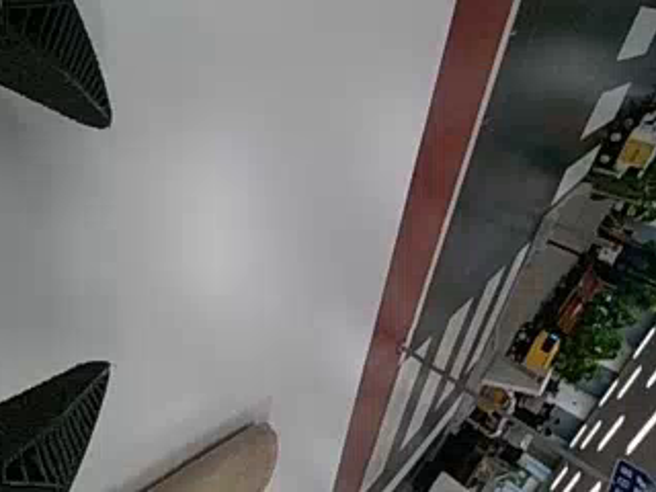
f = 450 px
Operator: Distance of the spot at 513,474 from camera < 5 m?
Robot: nope
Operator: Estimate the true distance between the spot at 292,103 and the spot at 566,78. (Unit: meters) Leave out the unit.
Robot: 4.46
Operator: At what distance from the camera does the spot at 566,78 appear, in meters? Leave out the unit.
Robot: 3.99
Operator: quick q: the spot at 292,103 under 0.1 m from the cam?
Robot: nope
